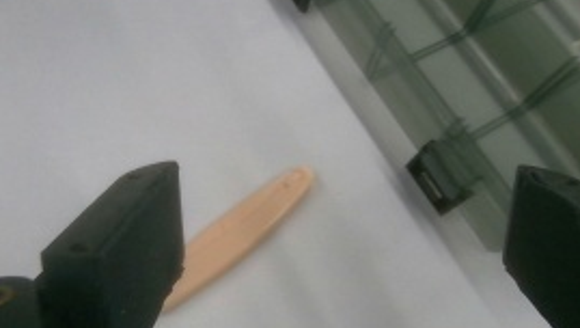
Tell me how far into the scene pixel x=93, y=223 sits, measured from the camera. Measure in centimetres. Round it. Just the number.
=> 7
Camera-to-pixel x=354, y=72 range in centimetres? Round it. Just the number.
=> 22
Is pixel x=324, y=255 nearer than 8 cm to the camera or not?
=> no
